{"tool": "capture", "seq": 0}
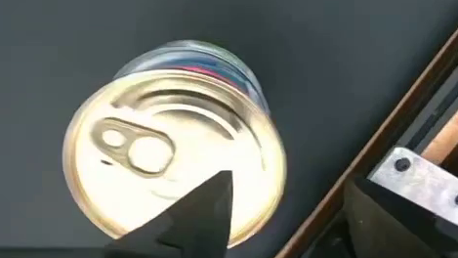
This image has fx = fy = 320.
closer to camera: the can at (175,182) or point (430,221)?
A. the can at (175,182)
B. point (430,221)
B
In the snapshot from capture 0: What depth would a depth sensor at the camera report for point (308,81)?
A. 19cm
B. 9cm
A
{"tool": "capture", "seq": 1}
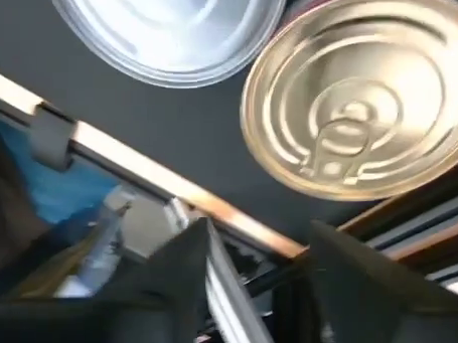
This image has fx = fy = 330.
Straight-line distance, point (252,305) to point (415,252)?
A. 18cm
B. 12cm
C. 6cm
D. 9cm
B
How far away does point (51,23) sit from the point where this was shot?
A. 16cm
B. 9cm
A
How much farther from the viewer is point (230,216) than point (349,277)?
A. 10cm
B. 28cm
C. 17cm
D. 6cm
C
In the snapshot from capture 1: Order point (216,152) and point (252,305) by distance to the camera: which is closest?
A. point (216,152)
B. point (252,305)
A
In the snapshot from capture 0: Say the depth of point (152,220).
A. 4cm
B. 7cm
B
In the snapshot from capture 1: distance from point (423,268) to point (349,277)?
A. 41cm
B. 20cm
B
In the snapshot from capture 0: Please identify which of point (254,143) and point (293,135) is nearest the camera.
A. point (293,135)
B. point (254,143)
B
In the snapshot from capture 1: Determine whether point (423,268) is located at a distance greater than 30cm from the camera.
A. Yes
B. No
B
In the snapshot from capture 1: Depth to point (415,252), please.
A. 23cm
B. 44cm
A
